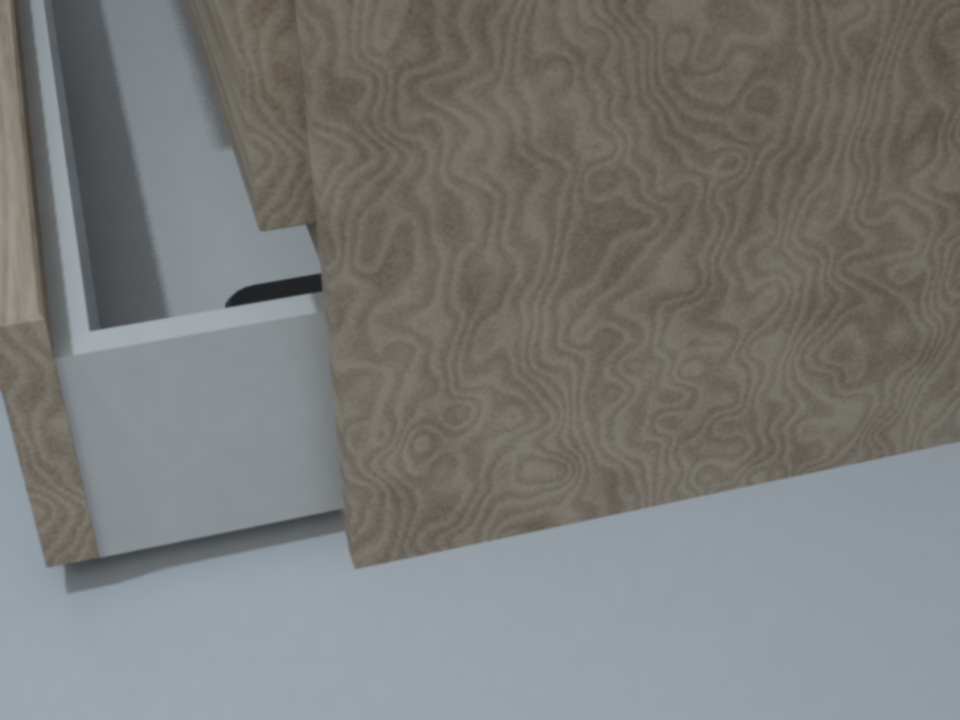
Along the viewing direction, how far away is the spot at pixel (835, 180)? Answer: ~0.340m.
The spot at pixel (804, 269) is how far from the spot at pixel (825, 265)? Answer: ~0.005m.
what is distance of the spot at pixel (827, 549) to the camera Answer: ~0.369m.
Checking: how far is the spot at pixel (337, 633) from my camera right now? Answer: ~0.350m.
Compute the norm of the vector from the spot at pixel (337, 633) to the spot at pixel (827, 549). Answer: ~0.119m.
